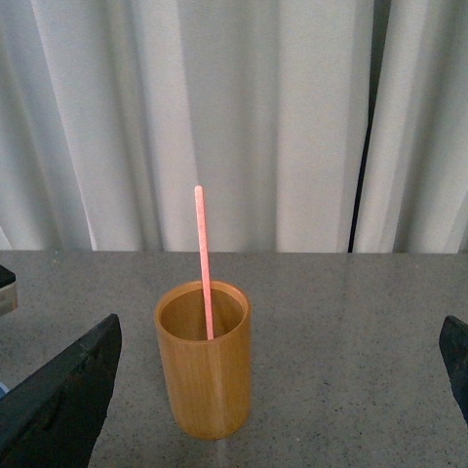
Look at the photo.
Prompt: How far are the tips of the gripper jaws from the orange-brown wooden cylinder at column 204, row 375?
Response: Estimated at 23.2 cm.

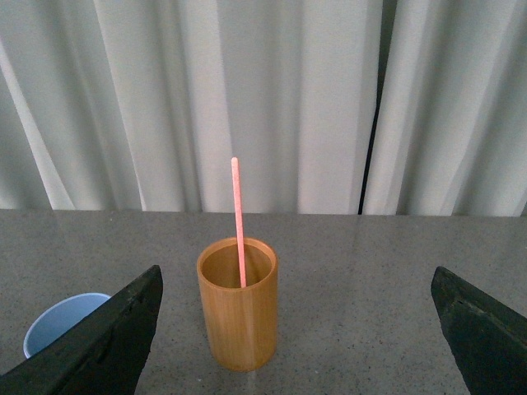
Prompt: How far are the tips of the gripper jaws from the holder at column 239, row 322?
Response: Estimated at 23.9 cm.

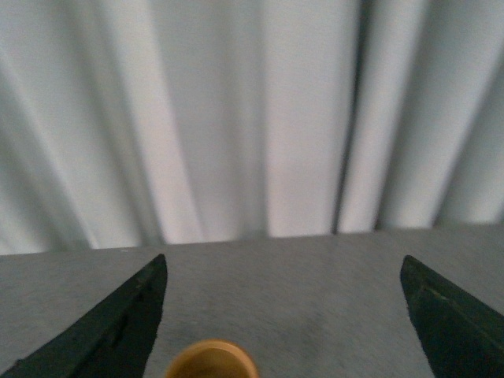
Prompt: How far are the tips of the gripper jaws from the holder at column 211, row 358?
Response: Estimated at 22.4 cm.

